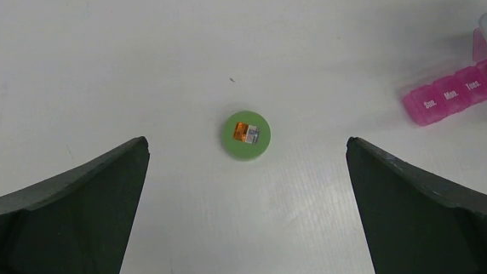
What lateral offset separates the strip near <454, 94> from the gripper's fingertips?
Options: right by 215 mm | left by 215 mm
Answer: right by 215 mm
How far does the hand need to go straight ahead to be even with the green bottle cap near <247, 134>?
Options: 236 mm | 518 mm | 107 mm | 1138 mm
Answer: 107 mm
